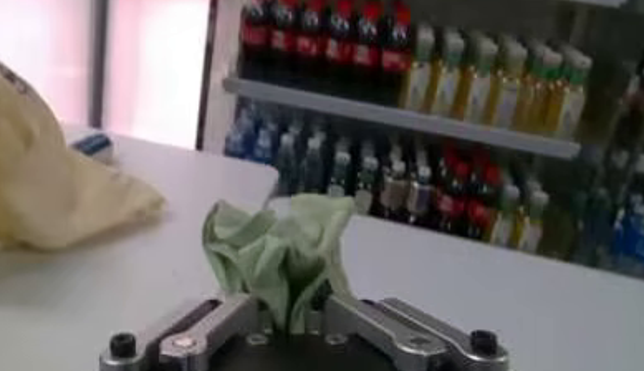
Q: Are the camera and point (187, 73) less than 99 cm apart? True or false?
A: False
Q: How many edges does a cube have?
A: Twelve edges
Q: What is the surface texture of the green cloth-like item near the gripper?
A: Its surface is crumpled, with many folds and creases.
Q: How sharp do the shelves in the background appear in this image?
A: The shelves in the background appear soft and somewhat blurred.
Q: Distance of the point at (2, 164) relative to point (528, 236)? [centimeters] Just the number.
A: 131.8
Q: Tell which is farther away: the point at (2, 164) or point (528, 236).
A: point (528, 236)
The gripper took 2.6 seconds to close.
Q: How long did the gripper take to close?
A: The gripper took 2.6 seconds to close.
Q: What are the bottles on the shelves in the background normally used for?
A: Holding beverages
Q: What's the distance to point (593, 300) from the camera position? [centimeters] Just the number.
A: 57.5
